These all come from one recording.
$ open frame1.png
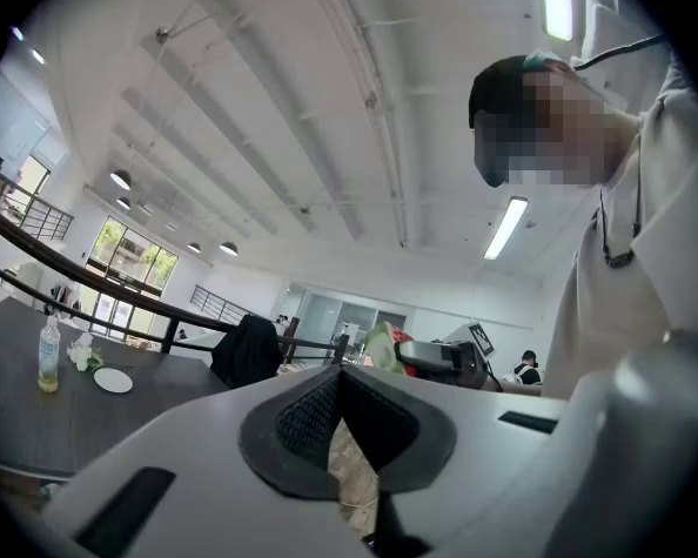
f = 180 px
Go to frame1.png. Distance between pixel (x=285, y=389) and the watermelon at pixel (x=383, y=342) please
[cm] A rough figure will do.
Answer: approximately 17 cm
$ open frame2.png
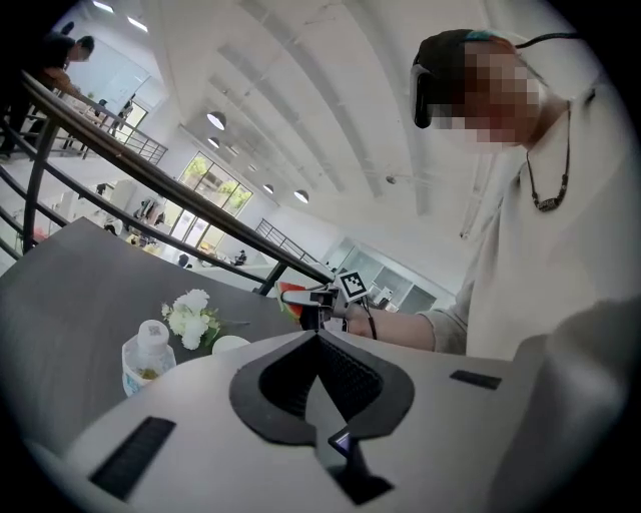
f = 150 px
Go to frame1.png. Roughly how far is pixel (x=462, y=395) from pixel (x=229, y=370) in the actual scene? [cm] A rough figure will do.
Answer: approximately 112 cm
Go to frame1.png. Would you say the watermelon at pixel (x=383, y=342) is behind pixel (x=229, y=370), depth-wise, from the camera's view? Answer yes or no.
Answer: no
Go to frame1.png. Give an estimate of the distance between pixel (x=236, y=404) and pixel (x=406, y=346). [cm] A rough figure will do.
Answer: approximately 19 cm
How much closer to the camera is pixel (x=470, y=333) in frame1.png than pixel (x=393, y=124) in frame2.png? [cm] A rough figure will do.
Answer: 179 cm
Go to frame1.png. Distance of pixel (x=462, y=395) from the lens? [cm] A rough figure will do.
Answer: approximately 7 cm
